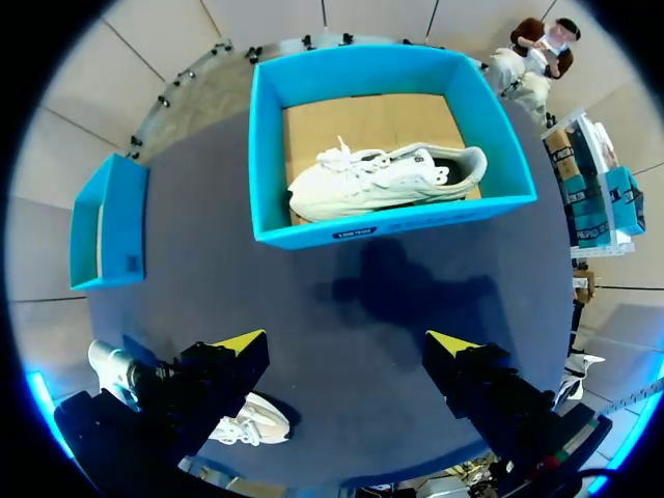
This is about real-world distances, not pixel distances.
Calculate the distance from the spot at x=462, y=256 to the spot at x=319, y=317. ~0.271m
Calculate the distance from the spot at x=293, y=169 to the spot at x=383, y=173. ~0.178m
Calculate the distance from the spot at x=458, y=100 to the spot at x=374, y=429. ~0.686m
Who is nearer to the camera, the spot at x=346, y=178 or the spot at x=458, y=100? the spot at x=346, y=178
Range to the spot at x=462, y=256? ~0.350m
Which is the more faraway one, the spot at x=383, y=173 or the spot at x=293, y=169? the spot at x=293, y=169
